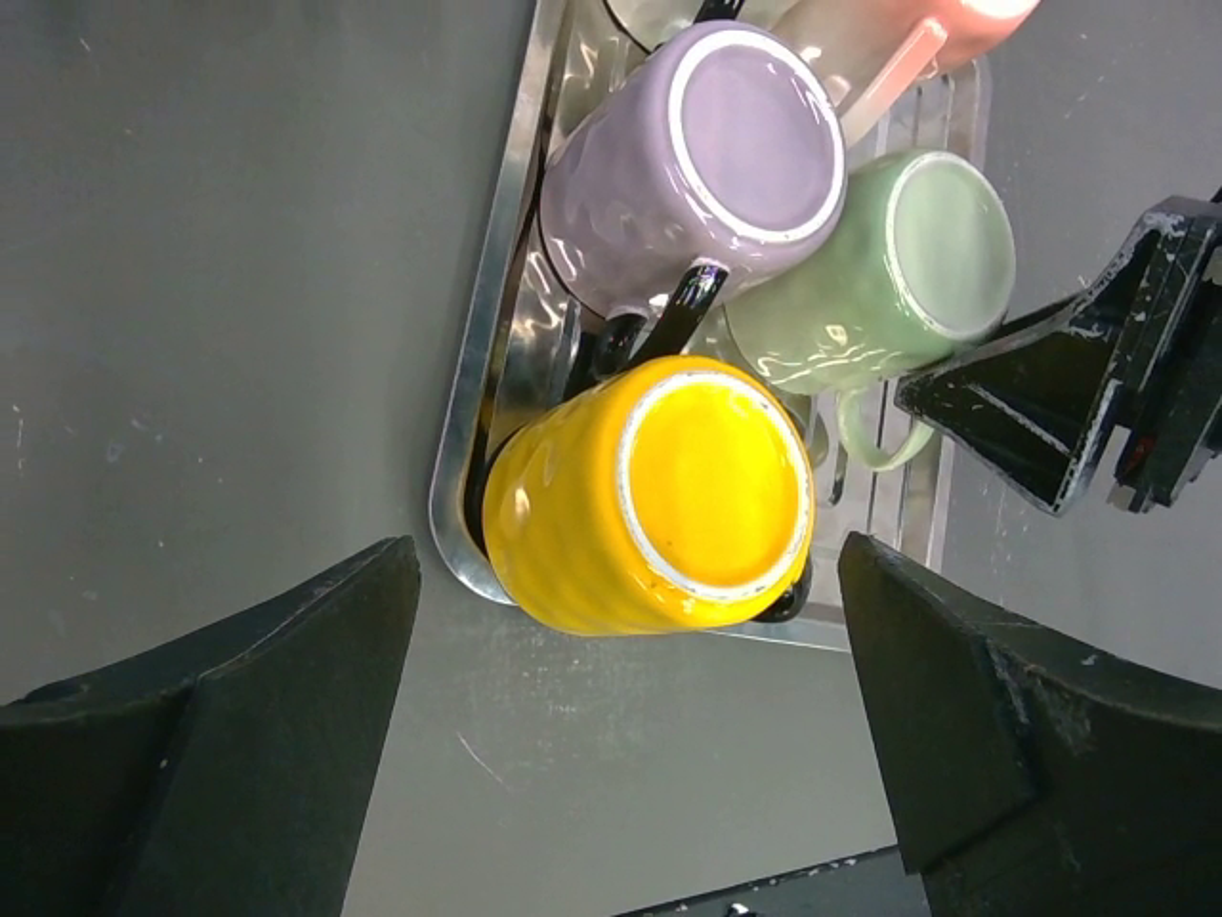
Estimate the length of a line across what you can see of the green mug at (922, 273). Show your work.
True size ~ 10.8 cm
Opposite edges: (806, 394), (997, 197)
Apparent size = sqrt((997 - 806)**2 + (394 - 197)**2) = 274 px
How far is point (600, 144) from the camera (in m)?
0.248
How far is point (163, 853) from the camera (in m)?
0.071
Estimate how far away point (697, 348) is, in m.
0.328
